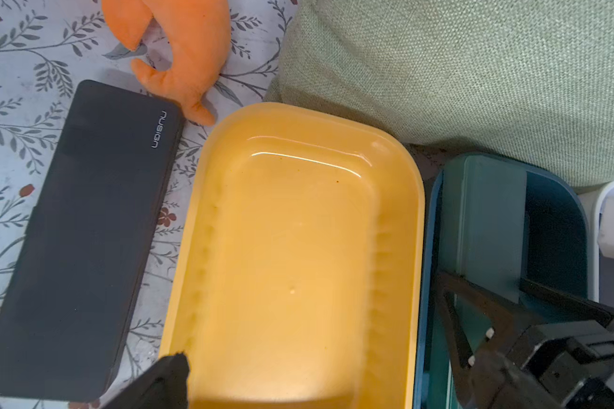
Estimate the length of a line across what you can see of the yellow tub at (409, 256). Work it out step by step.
Physical size ≈ 16.1 cm
Edges: (172, 288), (419, 302)
Apparent size = √((419 − 172)² + (302 − 288)²) = 247 px
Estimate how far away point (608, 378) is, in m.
0.151
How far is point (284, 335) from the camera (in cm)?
25.5
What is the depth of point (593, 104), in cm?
19.9
